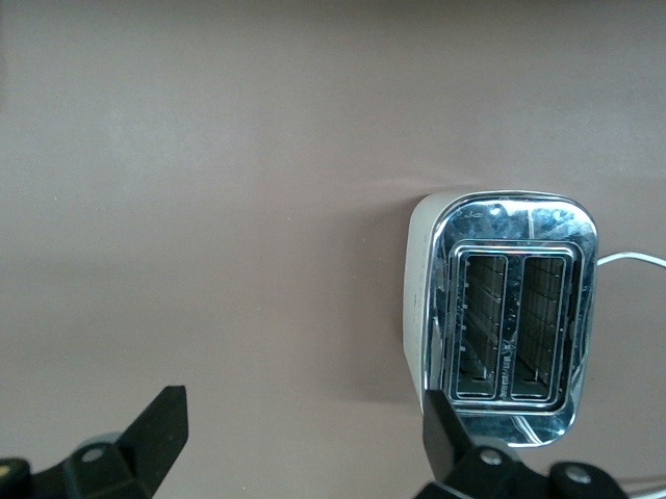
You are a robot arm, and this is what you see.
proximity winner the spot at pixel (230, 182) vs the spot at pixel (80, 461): the spot at pixel (80, 461)
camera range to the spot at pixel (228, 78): 52 centimeters
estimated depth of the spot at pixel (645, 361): 55 centimeters
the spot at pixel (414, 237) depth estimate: 46 centimeters
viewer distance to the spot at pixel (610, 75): 50 centimeters
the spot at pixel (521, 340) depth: 44 centimeters
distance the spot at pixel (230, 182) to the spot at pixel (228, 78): 13 centimeters
